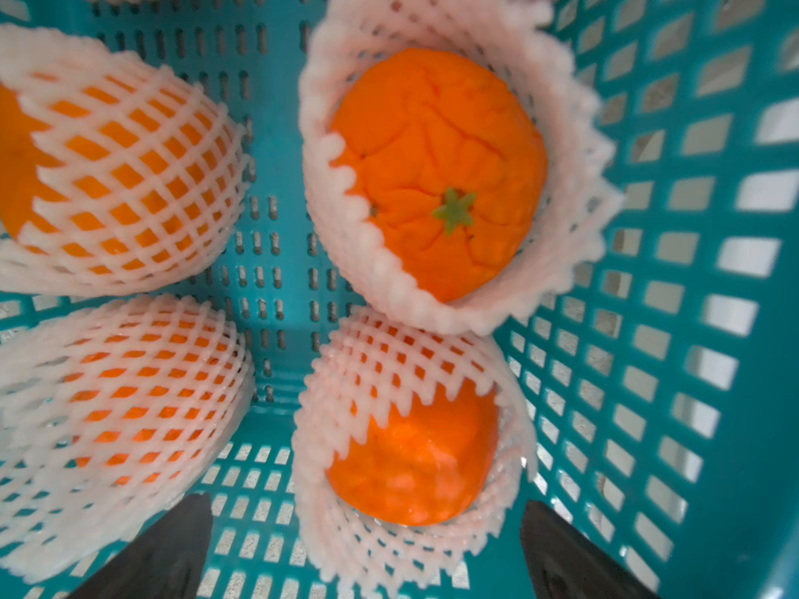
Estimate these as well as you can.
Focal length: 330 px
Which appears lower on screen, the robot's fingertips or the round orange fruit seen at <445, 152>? the robot's fingertips
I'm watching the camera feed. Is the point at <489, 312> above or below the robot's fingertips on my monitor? above
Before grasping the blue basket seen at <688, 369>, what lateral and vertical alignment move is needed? 7.0 cm to the right; 4.5 cm up
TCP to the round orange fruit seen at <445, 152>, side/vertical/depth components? 1.8 cm to the right; 8.4 cm up; 2.6 cm forward
